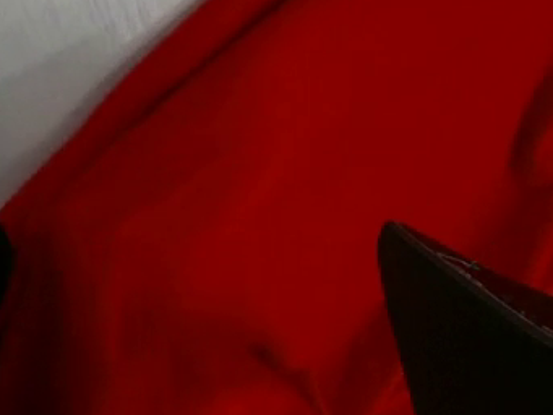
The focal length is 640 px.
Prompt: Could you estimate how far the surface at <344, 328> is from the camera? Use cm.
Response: 24.3 centimeters

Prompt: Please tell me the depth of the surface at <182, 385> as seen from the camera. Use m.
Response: 0.187 meters

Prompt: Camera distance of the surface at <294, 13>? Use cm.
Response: 17.7 centimeters

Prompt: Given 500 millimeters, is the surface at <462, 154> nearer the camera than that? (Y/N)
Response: Y

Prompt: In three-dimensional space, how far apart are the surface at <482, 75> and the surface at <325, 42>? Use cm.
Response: 7.9 centimeters

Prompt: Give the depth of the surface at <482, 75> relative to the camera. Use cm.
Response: 23.9 centimeters

